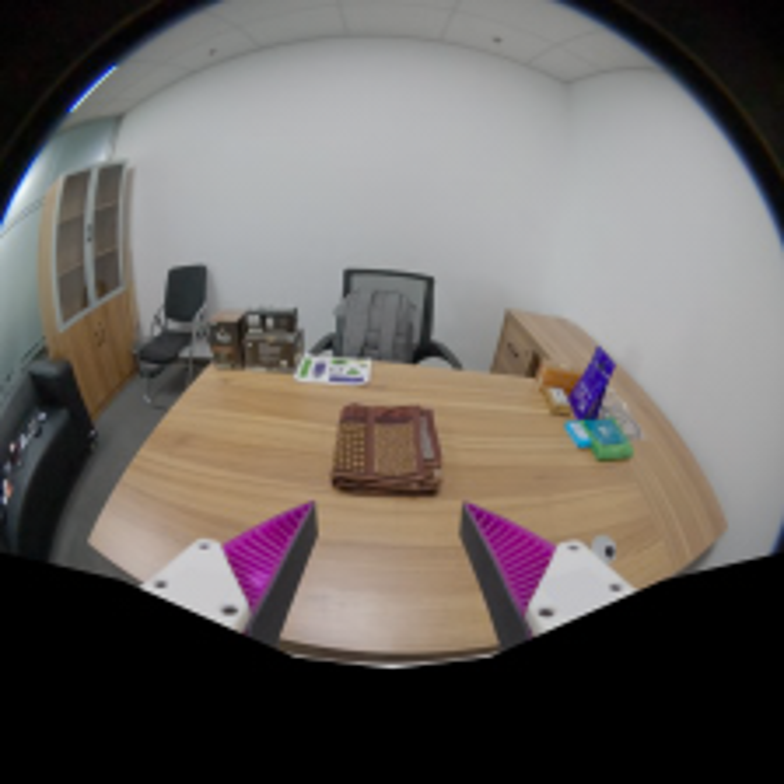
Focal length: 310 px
Prompt: Teleop here, how wide is the brown towel so I can set the jaws? Answer in cm. Answer in a sentence.
Response: From the image, the width of the brown towel is estimated at 18.4 cm.

Prompt: What's the z-distance of the brown towel from the camera? Answer in cm. Answer in a sentence.
Response: Looking through the camera, the brown towel is about 54.1 cm away.

